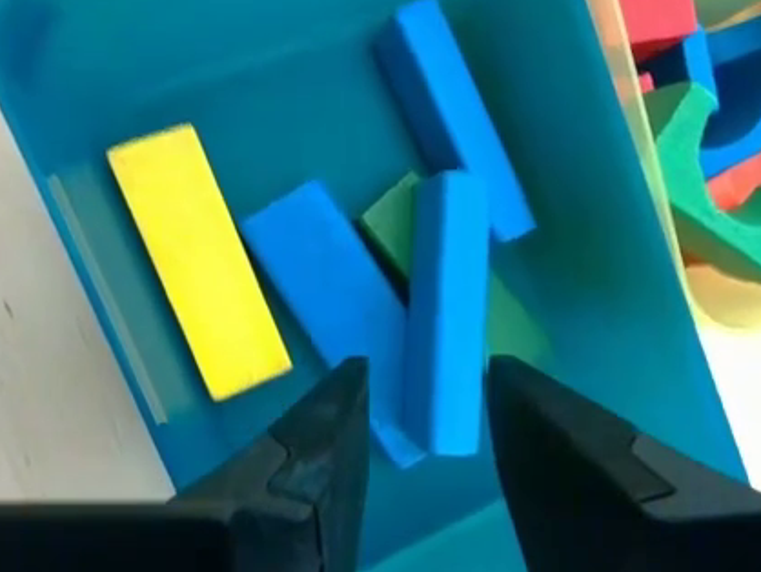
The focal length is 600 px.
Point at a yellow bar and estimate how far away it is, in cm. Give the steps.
Position in the image: (197, 255)
Edges: (148, 136), (252, 387)
Span in pixels = √((252 - 148)² + (387 - 136)²) = 272 px
Actual span ≈ 7.4 cm
Distance = focal length × actual span / span in pixels = 600 × 7.4 / 272 = 16.3 cm
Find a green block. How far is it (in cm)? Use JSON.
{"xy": [397, 221], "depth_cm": 17.6}
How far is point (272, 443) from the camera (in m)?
0.07
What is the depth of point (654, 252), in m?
0.15
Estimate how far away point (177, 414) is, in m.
0.14
